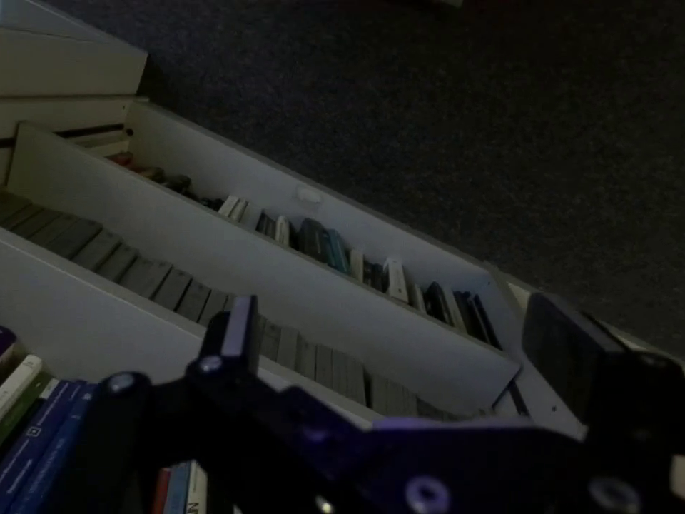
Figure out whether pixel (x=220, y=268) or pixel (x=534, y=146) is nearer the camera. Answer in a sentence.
I'd say pixel (x=220, y=268).
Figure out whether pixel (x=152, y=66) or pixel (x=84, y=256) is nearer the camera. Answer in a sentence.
I'd say pixel (x=84, y=256).
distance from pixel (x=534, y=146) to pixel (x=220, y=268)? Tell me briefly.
Around 0.81 metres.
